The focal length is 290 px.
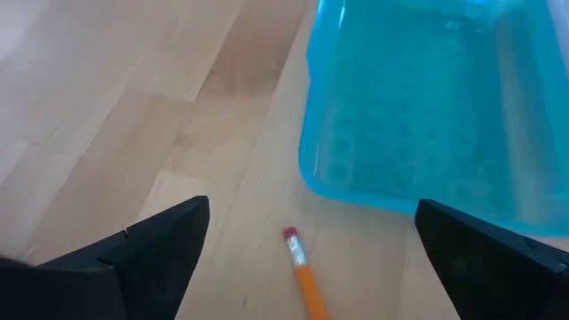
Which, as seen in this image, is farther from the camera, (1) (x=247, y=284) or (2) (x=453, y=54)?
(2) (x=453, y=54)

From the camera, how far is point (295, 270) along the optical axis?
14.1cm

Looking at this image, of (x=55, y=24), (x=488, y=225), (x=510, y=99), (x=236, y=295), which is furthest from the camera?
(x=55, y=24)

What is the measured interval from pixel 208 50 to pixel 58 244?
147mm

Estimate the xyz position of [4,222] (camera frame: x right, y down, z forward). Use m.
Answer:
(-0.149, 0.031, 0.150)

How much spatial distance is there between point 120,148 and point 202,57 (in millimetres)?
82

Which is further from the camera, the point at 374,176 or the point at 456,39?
the point at 456,39

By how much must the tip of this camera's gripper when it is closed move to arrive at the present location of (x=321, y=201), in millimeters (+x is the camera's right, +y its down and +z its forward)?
(8, 2, 47)

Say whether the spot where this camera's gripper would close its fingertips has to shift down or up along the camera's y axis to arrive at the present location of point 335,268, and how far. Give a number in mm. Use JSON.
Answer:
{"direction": "down", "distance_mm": 33}

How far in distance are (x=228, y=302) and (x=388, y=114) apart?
0.139m

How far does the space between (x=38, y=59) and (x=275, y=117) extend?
0.172m

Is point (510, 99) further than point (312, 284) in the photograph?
Yes

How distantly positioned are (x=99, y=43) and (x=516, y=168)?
283 mm

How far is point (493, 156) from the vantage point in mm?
165

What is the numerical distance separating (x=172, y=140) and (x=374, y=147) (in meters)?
0.119

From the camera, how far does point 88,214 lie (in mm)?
152

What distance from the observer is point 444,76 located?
7.51 inches

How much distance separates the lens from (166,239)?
0.250 ft

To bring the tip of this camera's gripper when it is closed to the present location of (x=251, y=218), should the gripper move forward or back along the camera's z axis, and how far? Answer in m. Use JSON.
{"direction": "forward", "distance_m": 0.042}

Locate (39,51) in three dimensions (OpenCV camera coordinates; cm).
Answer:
(-17.5, -7.9, 20.1)

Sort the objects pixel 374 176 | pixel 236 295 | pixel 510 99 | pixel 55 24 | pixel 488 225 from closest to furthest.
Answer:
1. pixel 488 225
2. pixel 236 295
3. pixel 374 176
4. pixel 510 99
5. pixel 55 24

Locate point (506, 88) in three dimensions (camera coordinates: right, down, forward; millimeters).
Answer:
(144, -49, 187)

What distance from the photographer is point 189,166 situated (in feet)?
0.539

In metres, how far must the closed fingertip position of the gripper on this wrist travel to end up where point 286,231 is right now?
0.044

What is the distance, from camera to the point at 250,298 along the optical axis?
136 millimetres

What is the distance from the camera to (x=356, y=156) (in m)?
0.164

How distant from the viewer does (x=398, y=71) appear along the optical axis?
19.2 centimetres
